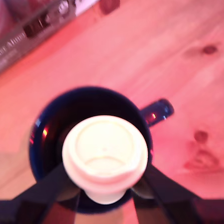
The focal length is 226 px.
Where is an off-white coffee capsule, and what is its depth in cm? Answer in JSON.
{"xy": [104, 153], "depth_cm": 9.4}
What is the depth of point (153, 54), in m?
0.271
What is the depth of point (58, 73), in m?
0.258
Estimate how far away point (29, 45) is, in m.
0.246
